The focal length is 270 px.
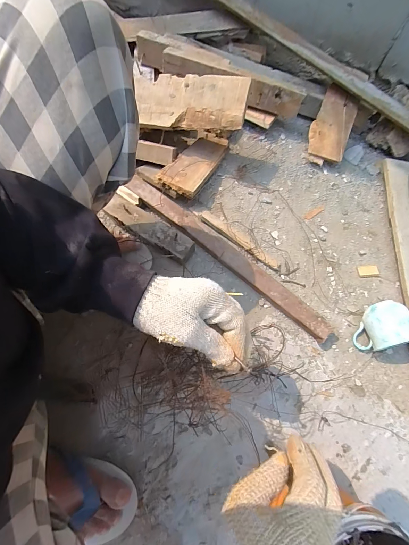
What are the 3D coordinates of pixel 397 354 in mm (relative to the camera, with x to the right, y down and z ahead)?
(356, 151, 495)

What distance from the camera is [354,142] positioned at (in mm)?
660

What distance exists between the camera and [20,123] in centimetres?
23.9

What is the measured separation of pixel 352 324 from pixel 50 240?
1.687 feet

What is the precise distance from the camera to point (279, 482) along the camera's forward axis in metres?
0.24

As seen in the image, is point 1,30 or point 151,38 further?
point 151,38

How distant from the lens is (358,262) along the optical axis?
0.56 m

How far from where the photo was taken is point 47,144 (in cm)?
24.5

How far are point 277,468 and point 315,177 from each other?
581 mm

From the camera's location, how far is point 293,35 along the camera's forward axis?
576 millimetres

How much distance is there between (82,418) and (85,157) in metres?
0.40

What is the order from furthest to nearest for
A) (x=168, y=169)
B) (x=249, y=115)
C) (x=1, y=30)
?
1. (x=249, y=115)
2. (x=168, y=169)
3. (x=1, y=30)

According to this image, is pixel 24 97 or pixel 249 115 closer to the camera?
pixel 24 97

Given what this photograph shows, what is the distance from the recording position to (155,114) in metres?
0.56

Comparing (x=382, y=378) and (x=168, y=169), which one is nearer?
(x=382, y=378)

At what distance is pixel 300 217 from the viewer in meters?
0.59

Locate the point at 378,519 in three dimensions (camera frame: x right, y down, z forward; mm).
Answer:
(184, 260, 283)

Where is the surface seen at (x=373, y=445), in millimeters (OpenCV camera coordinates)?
(279, 285, 442)

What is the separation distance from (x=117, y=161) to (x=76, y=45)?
97mm

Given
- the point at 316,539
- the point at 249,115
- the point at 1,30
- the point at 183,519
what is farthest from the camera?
the point at 249,115

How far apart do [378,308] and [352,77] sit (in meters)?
0.49

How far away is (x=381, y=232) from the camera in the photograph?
585 millimetres

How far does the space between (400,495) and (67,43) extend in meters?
0.71
